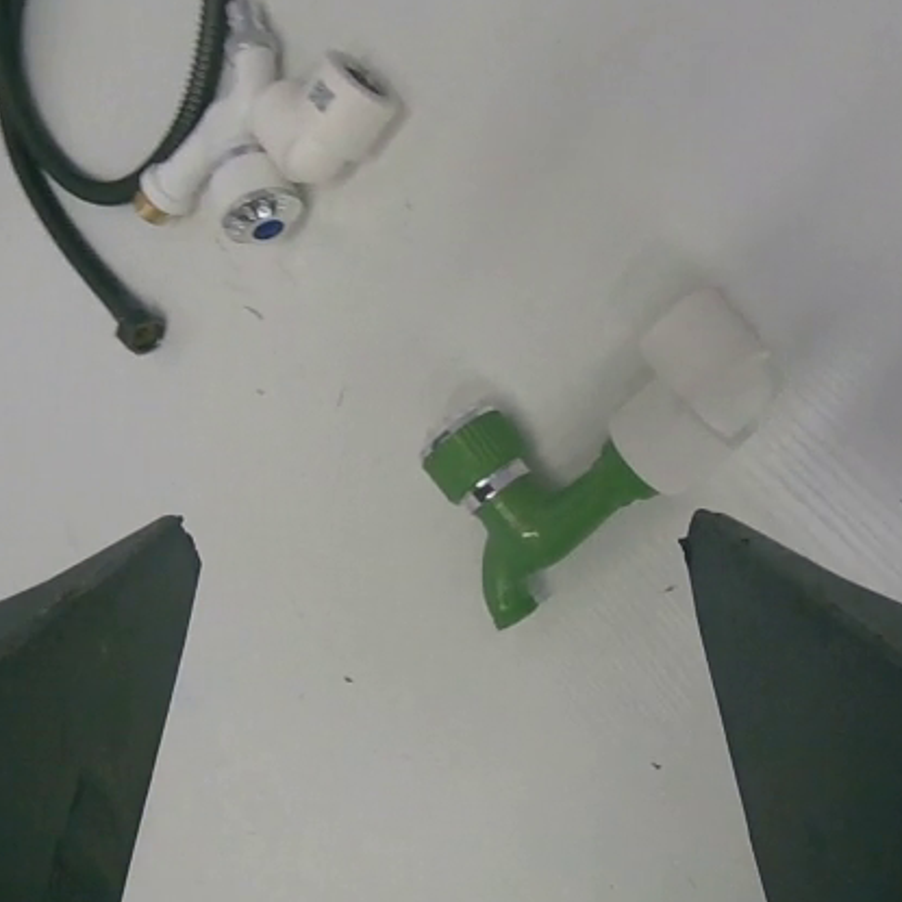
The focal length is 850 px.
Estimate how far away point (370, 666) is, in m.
0.413
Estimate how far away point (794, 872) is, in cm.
10.6
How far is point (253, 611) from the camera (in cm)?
45.2
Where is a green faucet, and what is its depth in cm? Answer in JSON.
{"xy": [537, 520], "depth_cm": 32.7}
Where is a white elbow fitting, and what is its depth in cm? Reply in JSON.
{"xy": [320, 124], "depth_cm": 35.0}
